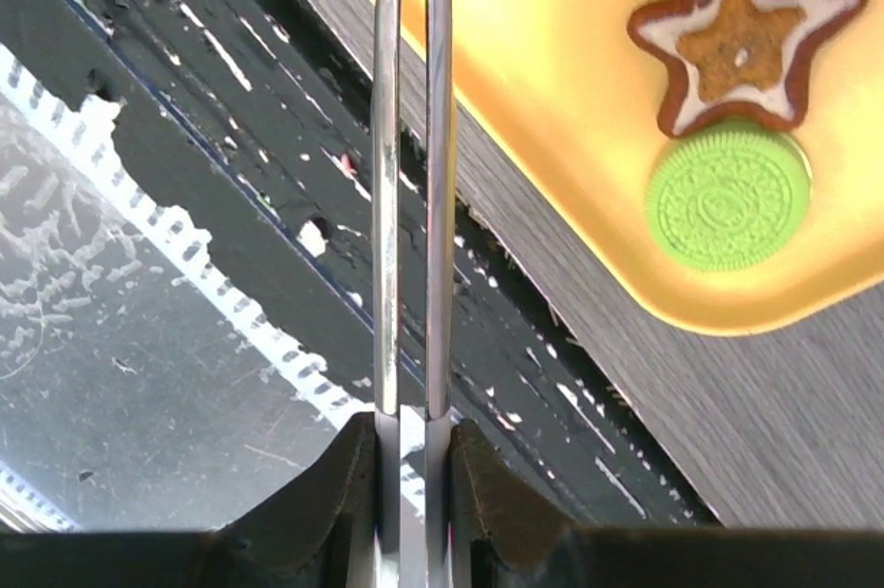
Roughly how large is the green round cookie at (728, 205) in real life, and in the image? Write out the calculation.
Physical size: about 4.4 cm
Edges: (728, 124), (728, 270)
Size in pixels = 270 - 124 = 146 px
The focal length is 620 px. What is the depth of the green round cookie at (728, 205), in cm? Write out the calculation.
Depth = focal length * physical size / size in pixels = 620 * 4.4 / 146 = 18.7 cm
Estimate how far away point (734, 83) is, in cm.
15.3
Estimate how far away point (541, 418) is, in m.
0.267
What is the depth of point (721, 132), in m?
0.168
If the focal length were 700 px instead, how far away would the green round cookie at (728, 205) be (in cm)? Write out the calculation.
Depth = focal length * physical size / size in pixels = 700 * 4.4 / 146 = 21.1 cm
